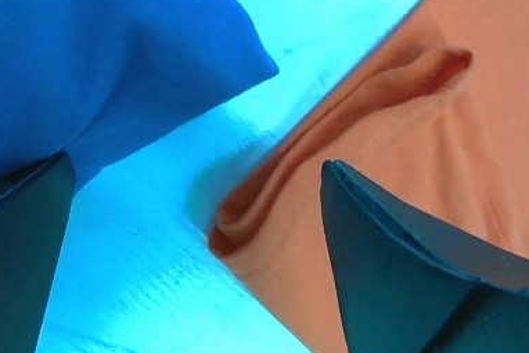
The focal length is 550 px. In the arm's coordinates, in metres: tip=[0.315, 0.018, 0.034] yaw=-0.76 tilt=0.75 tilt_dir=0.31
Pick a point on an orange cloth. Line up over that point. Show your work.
Orange cloth: pixel (501, 112)
Going straight down, the gripper lands at: (169, 149)
Offset right in the picture ≈ 0.143 m
Offset up in the picture ≈ -0.002 m
Picture right, in the arm's axes = (cos(yaw), sin(yaw)) = (cos(-0.76), sin(-0.76)) = (0.725, -0.689)
Picture up, in the arm's axes = (-sin(yaw), cos(yaw)) = (0.689, 0.725)
Move = offset right × picture right + offset up × picture up = 0.143 × (0.725, -0.689) + (-0.002) × (0.689, 0.725) = (0.102, -0.100) m
Target = tip + move = (0.315, 0.018) + (0.102, -0.100) = (0.417, -0.082) m
Distance to move = √(0.102² + (-0.100)²) = 0.143 m
Lined up to begin with (within 0.02 m)? 0.143 ≥ 0.02, so no
